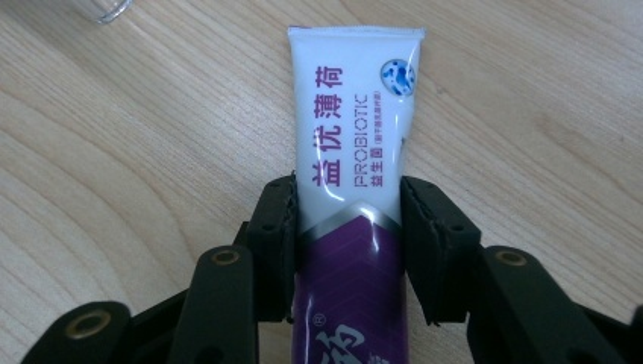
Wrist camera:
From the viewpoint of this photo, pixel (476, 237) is 0.067 m away.
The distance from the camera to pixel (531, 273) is 0.060 m.
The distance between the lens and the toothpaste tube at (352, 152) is 0.093 m.
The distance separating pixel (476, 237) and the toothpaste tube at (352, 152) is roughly 0.040 m.
